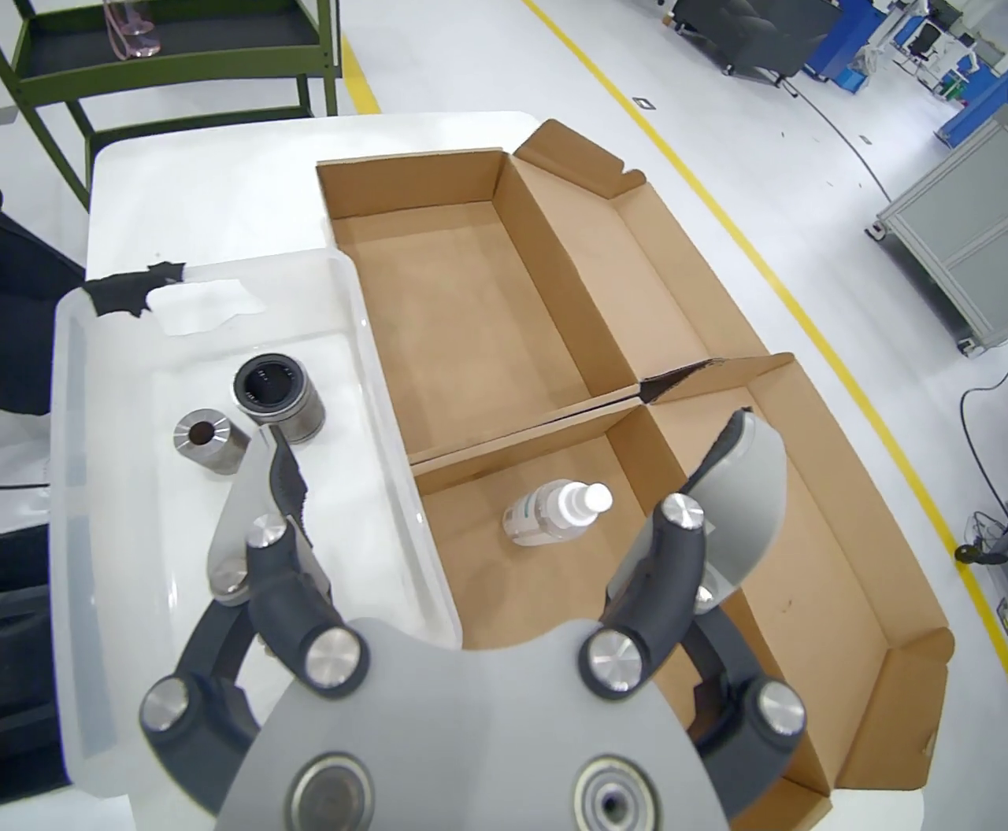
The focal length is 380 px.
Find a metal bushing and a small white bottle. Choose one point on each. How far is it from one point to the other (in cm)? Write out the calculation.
Metal bushing: at (203, 437), depth ≈ 26.6 cm
Small white bottle: at (551, 511), depth ≈ 23.0 cm
Difference in the image plane ≈ 24.9 cm
Depth difference = 26.6 − 23.0 = 3.6 cm
Distance = √(difference in the image plane² + depth difference²) = √(24.9² + 3.6²) = 25.2 cm
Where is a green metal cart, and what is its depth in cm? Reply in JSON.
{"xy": [158, 48], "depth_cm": 74.6}
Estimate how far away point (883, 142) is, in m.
2.695
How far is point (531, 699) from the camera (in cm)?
5.3
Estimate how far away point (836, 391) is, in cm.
133.8
